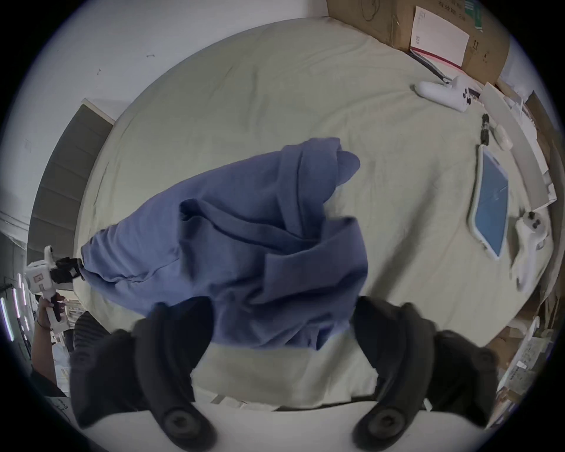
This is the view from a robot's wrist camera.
1. Checking: how far is the spot at pixel 372,267 from my camera right now? [cm]
Around 11.9 centimeters
2. What's the z-distance of the spot at pixel 378,245 from the camera? [cm]
Around 12.1 centimeters
3. The spot at pixel 404,179 — depth? [cm]
Around 12.6 centimeters
